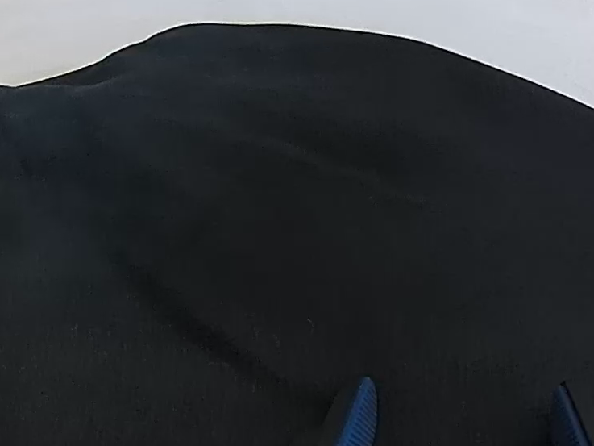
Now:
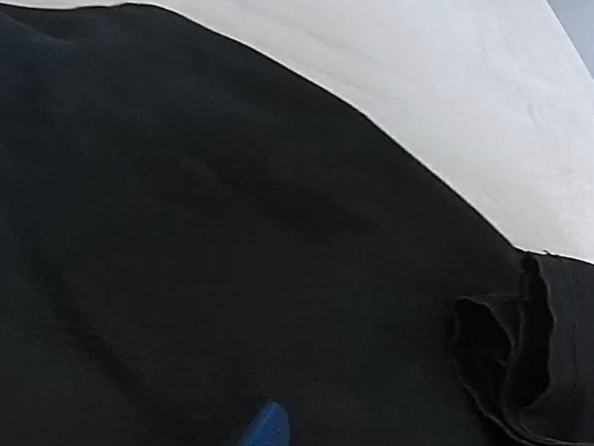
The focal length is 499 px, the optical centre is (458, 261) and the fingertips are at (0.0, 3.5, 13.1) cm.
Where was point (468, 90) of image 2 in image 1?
[526, 11]
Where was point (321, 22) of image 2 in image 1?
out of view
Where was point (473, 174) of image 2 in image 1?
[562, 75]
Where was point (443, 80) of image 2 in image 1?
[497, 9]
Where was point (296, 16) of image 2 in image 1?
out of view
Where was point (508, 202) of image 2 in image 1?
out of view
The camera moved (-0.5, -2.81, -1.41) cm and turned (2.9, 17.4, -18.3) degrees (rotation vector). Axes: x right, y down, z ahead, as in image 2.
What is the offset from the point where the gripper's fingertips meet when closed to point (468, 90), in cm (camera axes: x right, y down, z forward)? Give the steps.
Match in image 1: (526, 11)
Lens distortion: too large to triangulate
Depth ~ 34.8 cm
Right of the camera ~ 0.7 cm
Down from the camera ~ -12.4 cm
Offset = (right, down, depth) - fingertips = (0.7, -12.4, 34.8) - (0.0, 3.5, 13.1) = (0.7, -15.9, 21.7) cm
Between the fingers? no
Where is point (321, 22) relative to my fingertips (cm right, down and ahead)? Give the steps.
Match in image 1: out of view, so can't triangulate
Depth ~ 26.2 cm
Right of the camera ~ -8.1 cm
Down from the camera ~ -14.1 cm
Offset = (right, down, depth) - fingertips = (-8.1, -14.1, 26.2) - (0.0, 3.5, 13.1) = (-8.1, -17.6, 13.1) cm
Between the fingers? no
